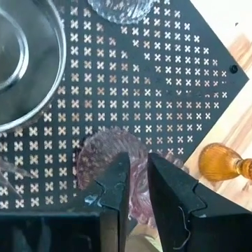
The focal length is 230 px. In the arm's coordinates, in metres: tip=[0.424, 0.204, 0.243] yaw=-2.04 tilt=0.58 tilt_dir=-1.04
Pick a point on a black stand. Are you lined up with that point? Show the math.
Black stand: pixel (173, 78)
Going straight down, the gripper lands at: (95, 164)
Gap right in the picture ≈ 0.076 m
Gap up in the picture ≈ 0.083 m
Picture right, in the arm's axes = (cos(yaw), sin(yaw)) = (cos(-2.04), sin(-2.04)) = (-0.452, -0.892)
Picture up, in the arm's axes = (-sin(yaw), cos(yaw)) = (0.892, -0.452)
Move = gap right · picture right + gap up · picture up = 0.076 · (-0.452, -0.892) + 0.083 · (0.892, -0.452) = (0.040, -0.105) m
New position = tip + move = (0.424, 0.204) + (0.040, -0.105) = (0.464, 0.099) m
Length of the move = √(0.040² + (-0.105)²) = 0.112 m
Lined up (within 0.02 m)? 0.112 ≥ 0.02, so no
